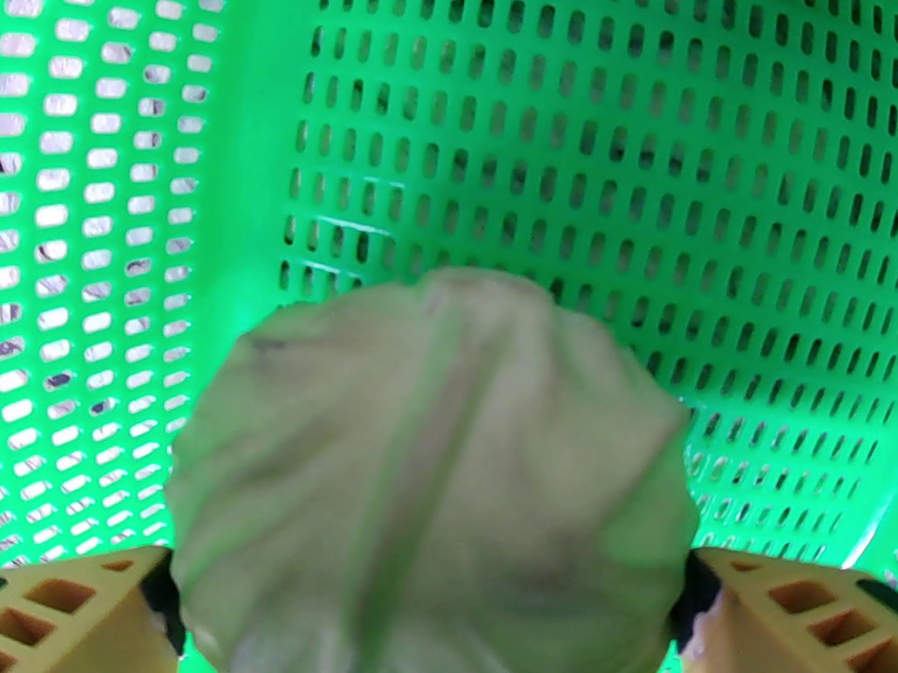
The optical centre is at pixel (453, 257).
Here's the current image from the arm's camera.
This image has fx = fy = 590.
I need the 3D location of the cabbage in the camera's coordinate frame (x forward, y left, z up). What is it in cm?
Answer:
[7.3, 0.1, -3.0]
